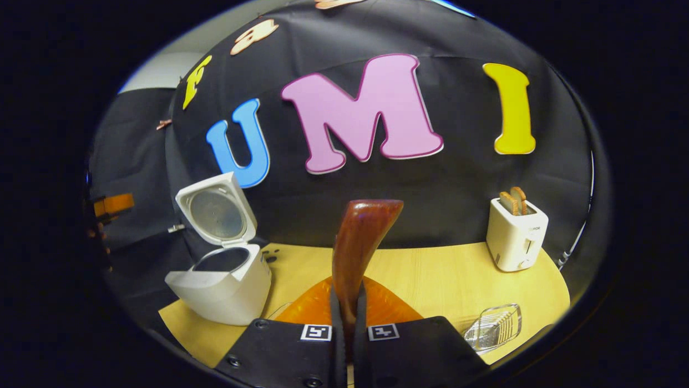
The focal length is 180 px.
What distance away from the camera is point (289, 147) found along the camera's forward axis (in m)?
0.47

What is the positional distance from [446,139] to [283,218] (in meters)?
0.59

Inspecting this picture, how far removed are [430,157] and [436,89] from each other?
0.20 m

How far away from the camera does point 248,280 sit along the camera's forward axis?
322 mm

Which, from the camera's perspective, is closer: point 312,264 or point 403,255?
point 403,255

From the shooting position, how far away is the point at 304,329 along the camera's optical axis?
0.188ft

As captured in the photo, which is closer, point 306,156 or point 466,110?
point 466,110

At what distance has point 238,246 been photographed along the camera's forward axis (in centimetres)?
47.0

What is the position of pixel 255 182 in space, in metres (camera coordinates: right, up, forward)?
(-0.306, 0.048, 0.557)

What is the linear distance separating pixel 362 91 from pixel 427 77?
16.6 cm

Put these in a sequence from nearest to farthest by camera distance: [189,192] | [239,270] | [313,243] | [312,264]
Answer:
[239,270] < [189,192] < [312,264] < [313,243]

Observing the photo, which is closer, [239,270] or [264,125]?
[239,270]

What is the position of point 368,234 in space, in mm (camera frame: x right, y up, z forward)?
(12, -23, 87)

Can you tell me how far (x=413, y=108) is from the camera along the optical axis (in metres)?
0.34

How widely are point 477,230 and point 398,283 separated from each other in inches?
12.47

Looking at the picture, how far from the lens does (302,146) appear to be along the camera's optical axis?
1.502ft

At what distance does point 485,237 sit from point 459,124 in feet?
1.38

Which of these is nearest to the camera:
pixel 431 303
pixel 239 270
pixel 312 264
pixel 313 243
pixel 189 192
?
pixel 431 303

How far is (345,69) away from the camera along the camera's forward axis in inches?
13.09

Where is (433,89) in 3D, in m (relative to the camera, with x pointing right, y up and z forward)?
(0.205, 0.276, 0.302)

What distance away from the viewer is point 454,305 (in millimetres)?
253

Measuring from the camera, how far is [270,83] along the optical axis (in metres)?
0.39

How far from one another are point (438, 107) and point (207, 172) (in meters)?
0.87
